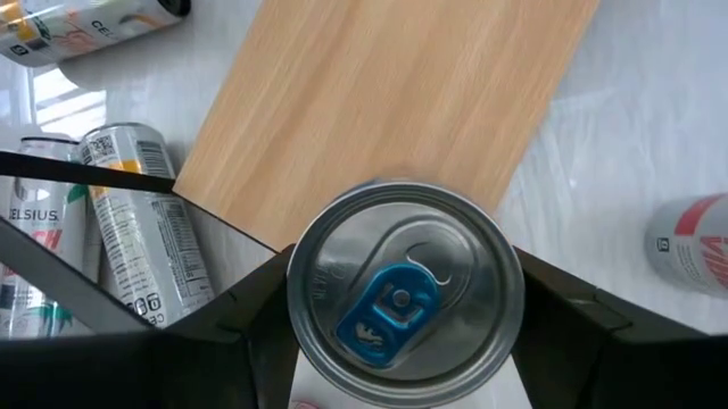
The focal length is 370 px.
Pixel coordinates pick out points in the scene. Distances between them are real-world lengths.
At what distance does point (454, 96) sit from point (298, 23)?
11.4cm

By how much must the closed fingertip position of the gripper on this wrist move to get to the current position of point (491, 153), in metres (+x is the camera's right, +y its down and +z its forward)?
(0.064, -0.047, 0.098)

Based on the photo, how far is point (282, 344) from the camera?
7.8 centimetres

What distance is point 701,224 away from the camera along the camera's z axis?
18.3 cm

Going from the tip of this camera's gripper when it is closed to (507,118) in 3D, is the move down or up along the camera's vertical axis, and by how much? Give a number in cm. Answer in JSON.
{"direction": "up", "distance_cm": 6.7}

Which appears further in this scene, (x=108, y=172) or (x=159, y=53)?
(x=159, y=53)

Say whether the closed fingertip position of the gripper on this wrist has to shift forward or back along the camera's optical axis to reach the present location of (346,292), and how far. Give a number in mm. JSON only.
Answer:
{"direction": "back", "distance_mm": 24}

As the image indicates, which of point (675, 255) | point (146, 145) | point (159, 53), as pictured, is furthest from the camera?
point (159, 53)

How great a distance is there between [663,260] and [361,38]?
8.88 inches

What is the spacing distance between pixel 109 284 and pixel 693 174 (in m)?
0.45

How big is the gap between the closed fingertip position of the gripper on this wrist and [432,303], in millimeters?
28

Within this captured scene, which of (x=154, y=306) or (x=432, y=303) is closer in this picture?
(x=432, y=303)

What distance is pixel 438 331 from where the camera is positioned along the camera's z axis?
0.272ft

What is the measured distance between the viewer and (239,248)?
0.29 m

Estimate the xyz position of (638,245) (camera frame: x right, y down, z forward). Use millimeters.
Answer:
(177, 27, 231)

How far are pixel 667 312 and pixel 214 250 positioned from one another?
320 mm

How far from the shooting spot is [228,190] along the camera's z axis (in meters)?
0.25

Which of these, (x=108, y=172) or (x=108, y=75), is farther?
(x=108, y=75)

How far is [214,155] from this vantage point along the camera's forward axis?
250 mm

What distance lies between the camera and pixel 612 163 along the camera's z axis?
0.24 m

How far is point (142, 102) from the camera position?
326mm

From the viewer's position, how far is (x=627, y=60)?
0.24 m

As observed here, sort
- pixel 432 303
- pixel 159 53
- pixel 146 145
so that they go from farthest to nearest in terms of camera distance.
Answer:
pixel 159 53 → pixel 146 145 → pixel 432 303

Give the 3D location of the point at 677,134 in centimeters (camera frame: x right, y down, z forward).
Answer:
(20.2, -4.5, 23.1)

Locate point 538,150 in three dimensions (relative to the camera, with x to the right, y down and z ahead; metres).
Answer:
(0.121, -0.037, 0.249)

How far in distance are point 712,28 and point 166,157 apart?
38.7 cm

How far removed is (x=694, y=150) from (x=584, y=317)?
0.803 feet
